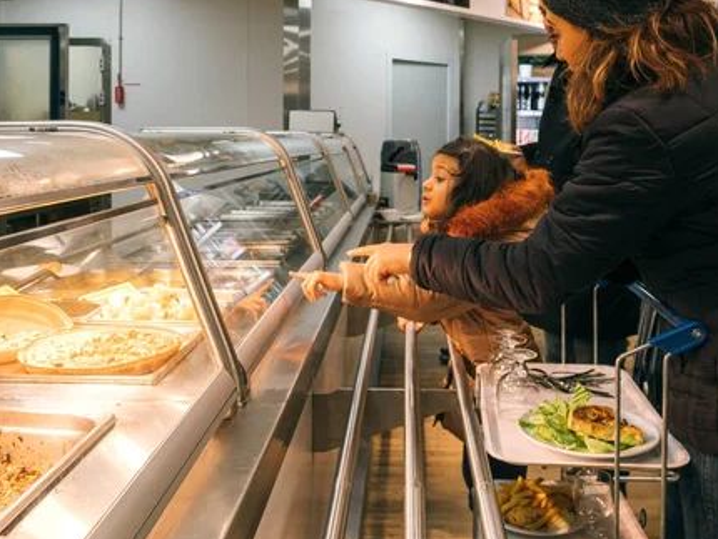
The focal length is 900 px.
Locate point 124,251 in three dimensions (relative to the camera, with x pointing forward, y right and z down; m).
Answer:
(2.93, -0.76, -0.06)

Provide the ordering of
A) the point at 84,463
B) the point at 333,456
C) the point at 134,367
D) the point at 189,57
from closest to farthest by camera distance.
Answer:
the point at 84,463 < the point at 134,367 < the point at 333,456 < the point at 189,57

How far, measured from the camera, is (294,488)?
2.18 metres

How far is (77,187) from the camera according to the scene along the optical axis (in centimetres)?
162

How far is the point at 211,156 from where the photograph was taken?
2.58 m

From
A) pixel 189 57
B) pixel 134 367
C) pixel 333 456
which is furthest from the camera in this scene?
pixel 189 57

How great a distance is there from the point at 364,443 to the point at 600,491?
1.82 metres

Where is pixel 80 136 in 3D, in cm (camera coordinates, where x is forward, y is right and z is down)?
(192, -59, -29)

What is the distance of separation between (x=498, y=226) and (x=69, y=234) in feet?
4.13

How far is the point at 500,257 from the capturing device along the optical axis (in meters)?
1.69

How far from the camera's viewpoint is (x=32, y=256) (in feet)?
8.32

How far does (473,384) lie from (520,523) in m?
0.58

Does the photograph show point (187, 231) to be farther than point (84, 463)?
Yes

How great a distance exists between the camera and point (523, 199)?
271 centimetres

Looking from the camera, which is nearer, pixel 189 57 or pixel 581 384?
pixel 581 384

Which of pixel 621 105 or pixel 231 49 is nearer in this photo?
pixel 621 105

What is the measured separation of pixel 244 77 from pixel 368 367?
758 centimetres

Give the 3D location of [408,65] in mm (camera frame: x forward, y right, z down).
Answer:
(10455, 572, -2368)

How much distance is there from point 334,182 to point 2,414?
367 cm

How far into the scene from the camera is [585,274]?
1.58 m

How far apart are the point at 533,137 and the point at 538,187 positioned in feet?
21.8

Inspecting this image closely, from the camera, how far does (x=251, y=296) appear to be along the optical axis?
2.58 m

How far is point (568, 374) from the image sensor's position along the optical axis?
7.51ft
